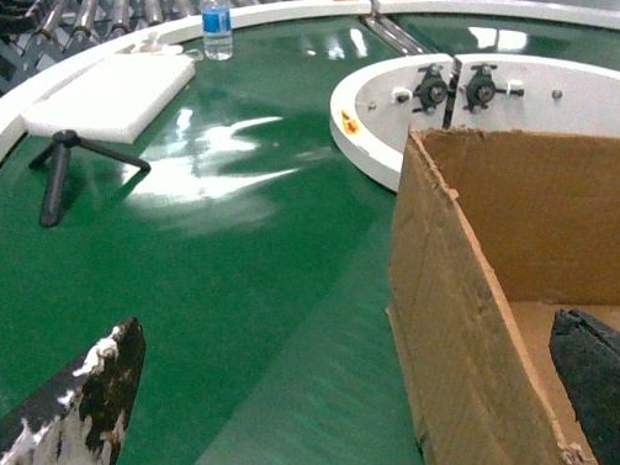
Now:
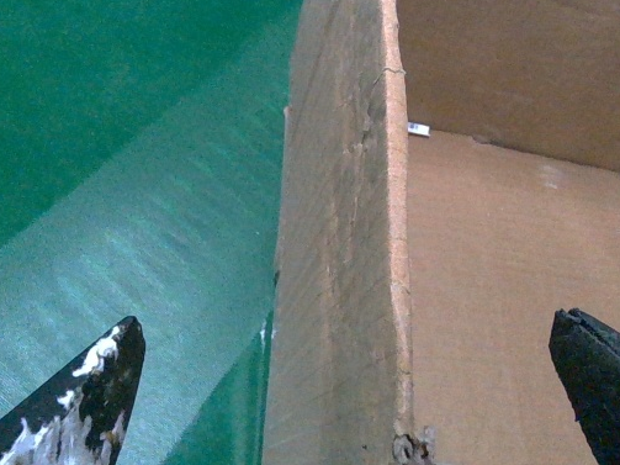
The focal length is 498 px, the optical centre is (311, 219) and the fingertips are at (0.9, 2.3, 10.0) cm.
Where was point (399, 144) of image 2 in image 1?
[506, 309]
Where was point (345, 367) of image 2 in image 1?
[516, 446]
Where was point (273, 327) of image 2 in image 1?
out of view
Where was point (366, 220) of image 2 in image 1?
[500, 354]
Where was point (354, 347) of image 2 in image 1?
[518, 428]
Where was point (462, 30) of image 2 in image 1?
[507, 227]
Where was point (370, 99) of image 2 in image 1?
[477, 288]
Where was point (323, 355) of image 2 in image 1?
[497, 454]
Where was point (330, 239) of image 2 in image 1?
[475, 380]
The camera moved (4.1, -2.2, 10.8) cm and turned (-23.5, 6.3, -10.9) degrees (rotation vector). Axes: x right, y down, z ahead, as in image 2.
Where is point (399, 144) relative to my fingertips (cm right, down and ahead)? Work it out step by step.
Match in image 1: (506, 309)
Lens distortion: small
Without the rotation = (506, 309) rotated by (23.5, -6.3, 10.9) degrees = (444, 133)
Parallax in x = 444 - 399 = 45 px
Pixels from centre = 444 - 311 = 133 px
Depth = (focal length * move right - pixels from centre * move ahead) / parallax = (498 * 4.1 - 133 * 10.8) / 45 = (2041.8 - 1436.4) / 45 = 605.4 / 45 = 13.5 cm
Right of the camera = (x - centre x) * depth / focal length = (399 - 311) * 13.5 / 498 = 2.4 cm
Down from the camera = (y - centre y) * depth / focal length = (144 - 219) * 13.5 / 498 = -2.0 cm
Offset = (right, down, depth) - fingertips = (2.4, -2.0, 13.5) - (0.9, 2.3, 10.0) = (1.5, -4.3, 3.5) cm
Between the fingers? no
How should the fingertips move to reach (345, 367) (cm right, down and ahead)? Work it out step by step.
Match in image 1: (516, 446)
Lens distortion: small
Without the rotation = (516, 446) rotated by (23.5, -6.3, 10.9) degrees = (415, 250)
Parallax in y = 250 - 367 = -117 px
Pixels from centre = 250 - 219 = 31 px
Depth = (focal length * move down - pixels from centre * move ahead) / parallax = (498 * (-2.2) - 31 * 10.8) / (-117) = (-1095.6 - 334.8) / (-117) = -1430.4 / (-117) = 12.2 cm
Right of the camera = (x - centre x) * depth / focal length = (345 - 311) * 12.2 / 498 = 0.8 cm
Down from the camera = (y - centre y) * depth / focal length = (367 - 219) * 12.2 / 498 = 3.6 cm
Offset = (right, down, depth) - fingertips = (0.8, 3.6, 12.2) - (0.9, 2.3, 10.0) = (-0.1, 1.3, 2.2) cm
Between the fingers? no
